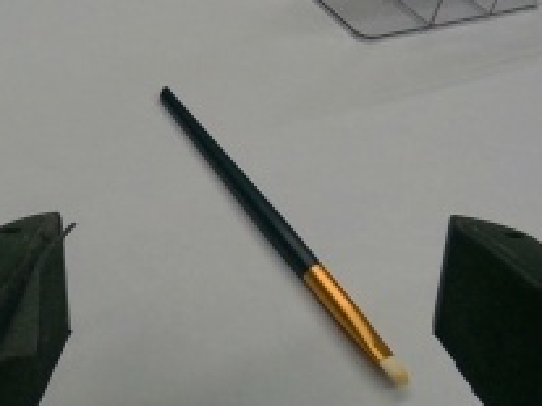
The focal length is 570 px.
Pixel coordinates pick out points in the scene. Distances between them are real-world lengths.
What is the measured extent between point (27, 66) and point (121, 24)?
0.057 m

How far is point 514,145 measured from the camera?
0.853 feet

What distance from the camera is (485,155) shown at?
9.92 inches

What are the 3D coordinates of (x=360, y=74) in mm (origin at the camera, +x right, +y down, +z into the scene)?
(41, -61, 282)

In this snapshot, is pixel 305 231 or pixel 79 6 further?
pixel 79 6

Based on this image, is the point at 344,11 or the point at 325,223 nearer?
the point at 325,223

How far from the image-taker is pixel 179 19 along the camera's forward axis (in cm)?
29.3

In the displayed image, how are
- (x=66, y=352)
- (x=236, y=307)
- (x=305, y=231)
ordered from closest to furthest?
(x=66, y=352)
(x=236, y=307)
(x=305, y=231)

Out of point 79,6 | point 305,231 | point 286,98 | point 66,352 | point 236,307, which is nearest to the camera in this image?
point 66,352

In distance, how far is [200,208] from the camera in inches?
7.98

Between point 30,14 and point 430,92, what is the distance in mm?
199

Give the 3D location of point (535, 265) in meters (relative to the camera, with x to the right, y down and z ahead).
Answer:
(0.037, 0.009, 0.085)

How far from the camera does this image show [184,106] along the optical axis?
9.60 inches

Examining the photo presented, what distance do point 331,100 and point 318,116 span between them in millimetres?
14

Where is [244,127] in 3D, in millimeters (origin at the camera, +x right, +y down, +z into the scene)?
(-12, -32, 240)

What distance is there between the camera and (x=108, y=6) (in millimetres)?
293

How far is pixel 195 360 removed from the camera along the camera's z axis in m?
0.161

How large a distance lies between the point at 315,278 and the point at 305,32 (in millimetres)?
164

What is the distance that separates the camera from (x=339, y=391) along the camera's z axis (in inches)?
6.39

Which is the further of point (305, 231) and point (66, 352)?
point (305, 231)

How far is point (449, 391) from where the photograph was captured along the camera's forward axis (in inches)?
6.66

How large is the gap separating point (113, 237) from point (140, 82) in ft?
0.298
